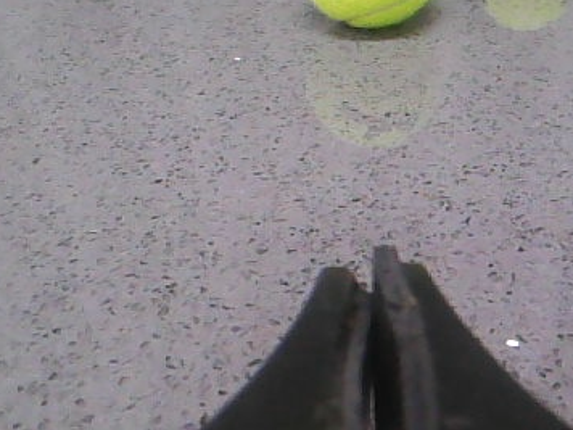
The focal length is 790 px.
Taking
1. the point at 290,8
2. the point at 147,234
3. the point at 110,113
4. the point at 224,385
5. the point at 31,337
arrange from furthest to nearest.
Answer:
the point at 290,8 > the point at 110,113 > the point at 147,234 > the point at 31,337 > the point at 224,385

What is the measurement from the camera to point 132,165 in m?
0.27

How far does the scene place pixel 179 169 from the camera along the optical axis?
0.861ft

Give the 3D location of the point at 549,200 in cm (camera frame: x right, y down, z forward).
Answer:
(7.8, -0.4, 23.0)

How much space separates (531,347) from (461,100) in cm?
12.7

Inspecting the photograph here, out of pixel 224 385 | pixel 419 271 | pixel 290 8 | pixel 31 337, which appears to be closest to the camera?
pixel 419 271

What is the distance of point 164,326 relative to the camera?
0.20 m

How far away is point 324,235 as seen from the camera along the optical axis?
0.23 m

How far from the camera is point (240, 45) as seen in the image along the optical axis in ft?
1.13

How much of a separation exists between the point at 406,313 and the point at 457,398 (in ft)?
0.07

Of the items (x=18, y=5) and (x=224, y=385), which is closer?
(x=224, y=385)

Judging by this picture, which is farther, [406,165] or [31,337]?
[406,165]

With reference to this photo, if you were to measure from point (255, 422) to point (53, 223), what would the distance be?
182 millimetres

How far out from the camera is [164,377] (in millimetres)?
189

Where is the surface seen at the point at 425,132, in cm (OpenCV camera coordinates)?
(4.8, -2.8, 26.9)

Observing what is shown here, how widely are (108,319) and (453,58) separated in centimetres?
18.2

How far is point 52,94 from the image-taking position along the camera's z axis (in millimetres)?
317

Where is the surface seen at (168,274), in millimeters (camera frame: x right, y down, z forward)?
(-31, 16, 219)

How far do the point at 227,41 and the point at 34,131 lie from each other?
9.7cm

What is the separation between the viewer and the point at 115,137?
28.4 cm

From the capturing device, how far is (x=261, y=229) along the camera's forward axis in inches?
9.10

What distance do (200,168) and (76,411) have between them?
0.323 feet
